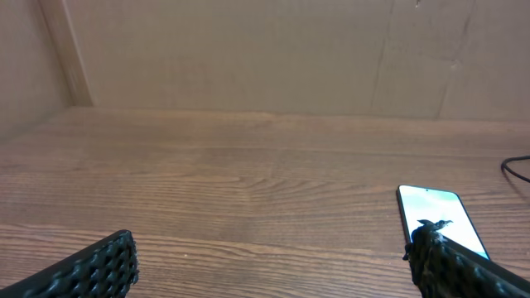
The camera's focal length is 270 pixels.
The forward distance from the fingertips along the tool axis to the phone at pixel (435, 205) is 20.3 centimeters.
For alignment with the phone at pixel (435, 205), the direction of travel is right.
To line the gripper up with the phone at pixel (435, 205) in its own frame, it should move 21.6 centimeters right and 14.1 centimeters down.
